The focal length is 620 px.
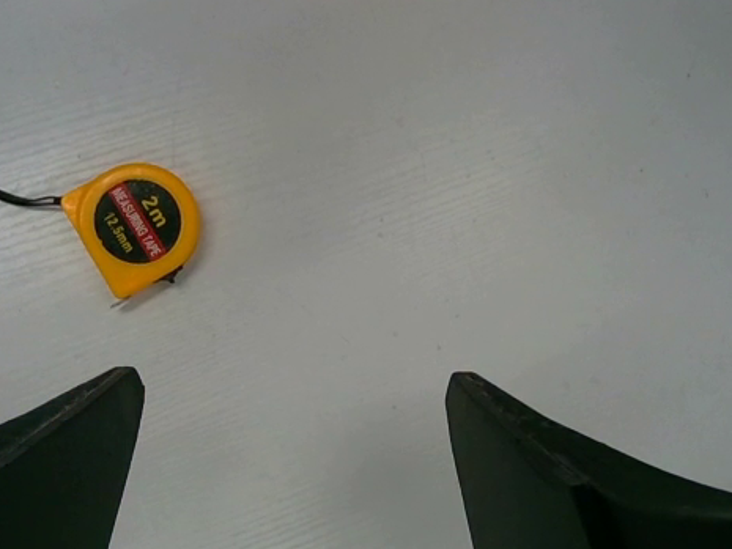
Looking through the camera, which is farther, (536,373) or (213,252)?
(536,373)

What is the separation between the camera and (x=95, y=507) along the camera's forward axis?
0.12 metres

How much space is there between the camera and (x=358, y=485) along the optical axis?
317 mm

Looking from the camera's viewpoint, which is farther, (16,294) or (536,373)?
(536,373)

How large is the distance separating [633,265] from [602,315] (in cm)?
3.4

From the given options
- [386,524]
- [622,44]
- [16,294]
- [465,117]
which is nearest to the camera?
[16,294]

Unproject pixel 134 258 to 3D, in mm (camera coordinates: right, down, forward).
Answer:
(-108, -7, 281)

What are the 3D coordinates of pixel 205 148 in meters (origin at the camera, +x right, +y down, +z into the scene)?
(-0.081, -0.063, 0.310)

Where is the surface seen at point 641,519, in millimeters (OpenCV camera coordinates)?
(28, 25, 64)

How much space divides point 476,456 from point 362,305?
0.20 m

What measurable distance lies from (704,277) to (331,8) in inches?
10.13

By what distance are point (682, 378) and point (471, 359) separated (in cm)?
12.7

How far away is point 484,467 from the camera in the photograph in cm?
12.0

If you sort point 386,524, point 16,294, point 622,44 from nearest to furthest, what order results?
point 16,294, point 386,524, point 622,44

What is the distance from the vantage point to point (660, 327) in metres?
0.36

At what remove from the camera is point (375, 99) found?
0.33m

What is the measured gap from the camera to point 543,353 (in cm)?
34.3

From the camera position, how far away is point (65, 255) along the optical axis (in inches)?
11.49

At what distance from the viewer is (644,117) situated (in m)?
0.36

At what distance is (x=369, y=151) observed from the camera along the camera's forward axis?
1.077ft

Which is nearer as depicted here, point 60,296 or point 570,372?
point 60,296

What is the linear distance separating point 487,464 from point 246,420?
20.9cm

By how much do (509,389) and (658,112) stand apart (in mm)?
179
